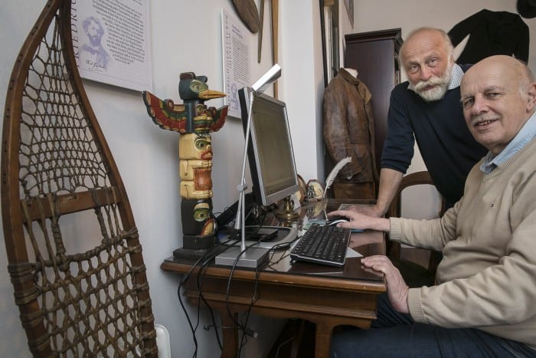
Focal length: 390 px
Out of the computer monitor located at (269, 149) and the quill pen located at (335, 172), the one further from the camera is the quill pen.
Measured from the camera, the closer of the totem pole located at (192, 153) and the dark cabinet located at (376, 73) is the totem pole.
